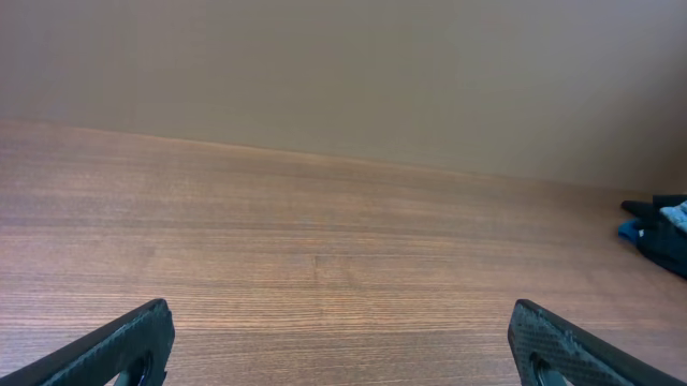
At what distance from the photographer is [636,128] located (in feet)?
2.300

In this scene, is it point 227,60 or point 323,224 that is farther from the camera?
point 227,60

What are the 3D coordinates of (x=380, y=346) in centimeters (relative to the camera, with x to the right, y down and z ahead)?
(3.1, 13.2, 30.0)

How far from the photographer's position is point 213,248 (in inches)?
14.33

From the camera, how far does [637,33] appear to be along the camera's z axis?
593mm

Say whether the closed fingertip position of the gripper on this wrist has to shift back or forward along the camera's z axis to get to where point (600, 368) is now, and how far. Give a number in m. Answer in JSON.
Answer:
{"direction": "back", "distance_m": 0.032}

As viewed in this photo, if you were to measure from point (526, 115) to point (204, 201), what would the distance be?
1.904 ft

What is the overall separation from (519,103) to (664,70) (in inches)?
11.10

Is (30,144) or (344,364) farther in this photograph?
(30,144)

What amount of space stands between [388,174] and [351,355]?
0.374m

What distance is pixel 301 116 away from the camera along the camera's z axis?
585 millimetres

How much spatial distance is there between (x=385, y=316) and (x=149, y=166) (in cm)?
37.3

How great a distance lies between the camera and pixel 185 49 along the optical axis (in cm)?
50.5

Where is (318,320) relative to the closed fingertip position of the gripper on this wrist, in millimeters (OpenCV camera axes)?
(-22, 79, 216)

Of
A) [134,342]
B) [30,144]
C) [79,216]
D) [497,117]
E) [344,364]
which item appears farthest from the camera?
[497,117]

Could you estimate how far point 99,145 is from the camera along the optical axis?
0.499 m

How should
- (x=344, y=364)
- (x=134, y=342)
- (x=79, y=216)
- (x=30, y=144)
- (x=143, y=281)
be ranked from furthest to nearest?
(x=30, y=144) → (x=79, y=216) → (x=143, y=281) → (x=344, y=364) → (x=134, y=342)

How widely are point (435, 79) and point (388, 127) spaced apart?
0.111 meters

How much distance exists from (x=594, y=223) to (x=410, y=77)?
1.364 ft

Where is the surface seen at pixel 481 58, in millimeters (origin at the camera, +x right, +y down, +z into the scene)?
(228, -226, 577)

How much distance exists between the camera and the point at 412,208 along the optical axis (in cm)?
52.6

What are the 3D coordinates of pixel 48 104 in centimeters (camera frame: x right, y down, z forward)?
(-44.2, -13.4, 51.5)

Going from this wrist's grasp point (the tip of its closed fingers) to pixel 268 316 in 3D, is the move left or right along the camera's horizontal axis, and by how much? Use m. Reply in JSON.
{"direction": "left", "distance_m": 0.065}

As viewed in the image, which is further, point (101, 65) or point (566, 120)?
point (566, 120)

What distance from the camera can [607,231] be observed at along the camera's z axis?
59.7cm

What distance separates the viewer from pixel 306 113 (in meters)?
0.584

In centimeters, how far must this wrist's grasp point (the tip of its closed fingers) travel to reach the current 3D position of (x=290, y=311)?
23.5
